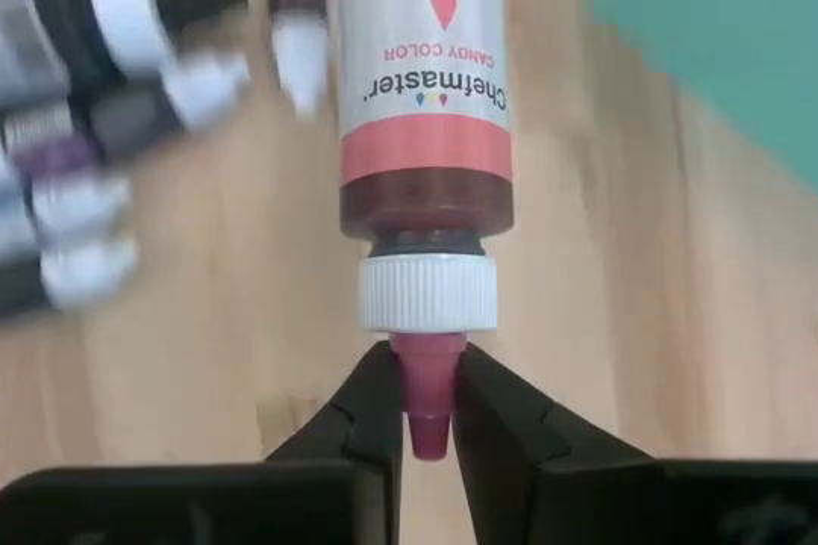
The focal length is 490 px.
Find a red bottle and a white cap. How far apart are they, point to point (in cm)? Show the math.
Red bottle: pixel (424, 106), depth ~ 8.7 cm
White cap: pixel (427, 292), depth ~ 8.9 cm
Difference across the image ~ 3.3 cm
Depth difference = 8.9 - 8.7 = 0.2 cm
Straight-line distance = sqrt(difference across the image**2 + depth difference**2) = sqrt(3.3**2 + 0.2**2) = 3.3 cm
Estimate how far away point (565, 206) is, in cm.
17.6
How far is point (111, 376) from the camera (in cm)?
16.4
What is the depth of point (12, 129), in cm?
13.9
